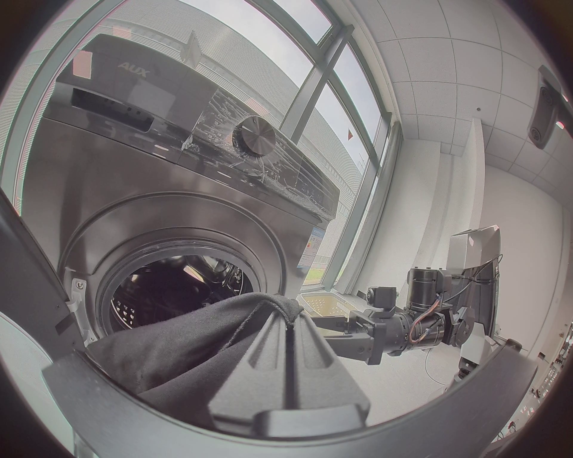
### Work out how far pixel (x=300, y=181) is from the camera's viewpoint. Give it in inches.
Approximately 11.6 inches

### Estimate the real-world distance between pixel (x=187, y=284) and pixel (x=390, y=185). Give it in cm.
Approximately 270.4 centimeters

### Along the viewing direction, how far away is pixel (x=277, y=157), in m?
Approximately 0.245 meters

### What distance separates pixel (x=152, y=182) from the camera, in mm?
Approximately 143 millimeters

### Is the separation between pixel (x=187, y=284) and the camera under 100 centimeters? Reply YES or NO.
YES

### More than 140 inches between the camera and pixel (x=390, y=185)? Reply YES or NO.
NO

